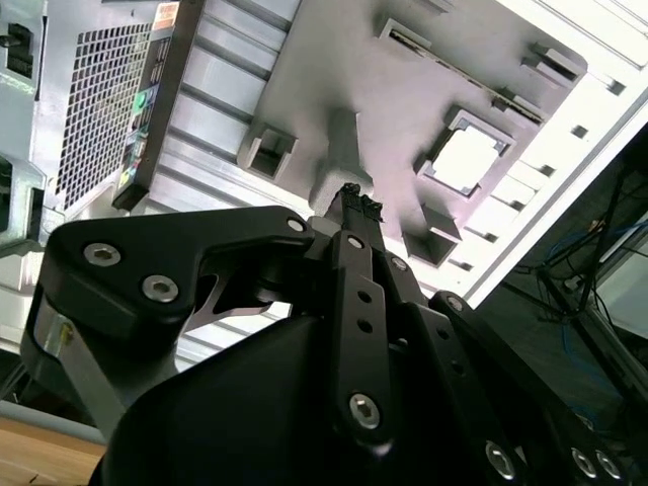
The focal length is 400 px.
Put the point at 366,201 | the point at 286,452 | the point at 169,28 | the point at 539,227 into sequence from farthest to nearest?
1. the point at 539,227
2. the point at 169,28
3. the point at 366,201
4. the point at 286,452

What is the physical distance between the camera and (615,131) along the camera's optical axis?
0.34 m

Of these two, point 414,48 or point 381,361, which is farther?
point 414,48

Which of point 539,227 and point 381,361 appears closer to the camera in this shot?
point 381,361

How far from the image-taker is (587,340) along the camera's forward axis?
1013mm

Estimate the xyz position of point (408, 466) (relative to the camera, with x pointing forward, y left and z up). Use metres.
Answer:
(0.066, -0.014, -0.037)

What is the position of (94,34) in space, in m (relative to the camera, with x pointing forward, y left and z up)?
(0.195, 0.112, 0.101)

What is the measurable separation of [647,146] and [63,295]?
149.4 centimetres

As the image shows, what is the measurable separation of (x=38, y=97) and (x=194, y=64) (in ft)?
0.56

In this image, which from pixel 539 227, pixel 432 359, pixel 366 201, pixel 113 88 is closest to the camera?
pixel 432 359

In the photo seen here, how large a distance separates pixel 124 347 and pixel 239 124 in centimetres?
30.2

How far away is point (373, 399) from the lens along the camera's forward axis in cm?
6.7

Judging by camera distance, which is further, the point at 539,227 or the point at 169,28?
the point at 539,227

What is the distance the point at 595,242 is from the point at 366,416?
1439 millimetres

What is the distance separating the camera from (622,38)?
0.986ft

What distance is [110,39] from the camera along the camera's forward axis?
0.21 meters

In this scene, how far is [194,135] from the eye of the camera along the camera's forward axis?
353mm

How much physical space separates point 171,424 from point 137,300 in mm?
23

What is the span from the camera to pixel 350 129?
290 millimetres

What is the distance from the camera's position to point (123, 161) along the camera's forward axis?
30.9 cm

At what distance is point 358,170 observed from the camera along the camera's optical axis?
222 mm

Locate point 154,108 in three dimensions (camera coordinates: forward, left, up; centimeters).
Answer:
(32.3, 13.6, 10.7)

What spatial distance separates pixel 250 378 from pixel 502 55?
12.77 inches
